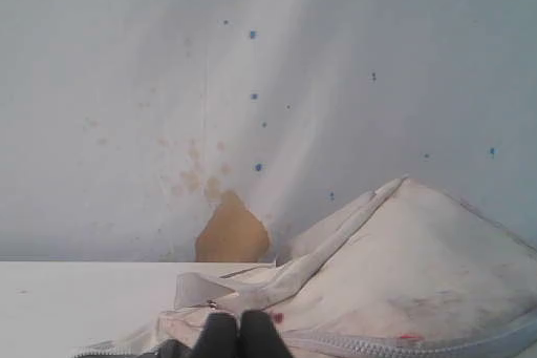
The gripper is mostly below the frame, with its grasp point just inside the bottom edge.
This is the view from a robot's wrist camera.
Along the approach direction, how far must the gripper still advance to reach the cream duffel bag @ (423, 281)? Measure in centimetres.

22.8 centimetres ahead.

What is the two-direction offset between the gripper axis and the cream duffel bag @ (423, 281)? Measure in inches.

It's 5.3 inches right and 4.3 inches down in the gripper's frame.

